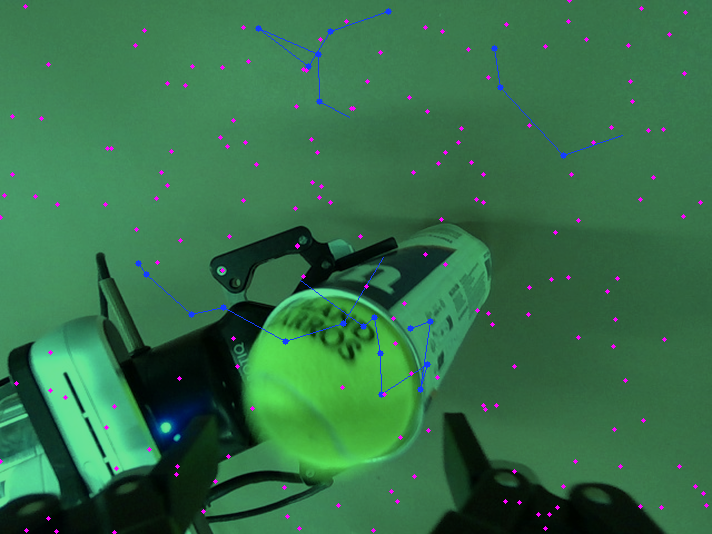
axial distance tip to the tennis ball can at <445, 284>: 1.7 in.
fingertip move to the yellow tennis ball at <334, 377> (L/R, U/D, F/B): Right 0.1 in, up 1.0 in, back 0.7 in.
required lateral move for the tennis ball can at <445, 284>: Right.
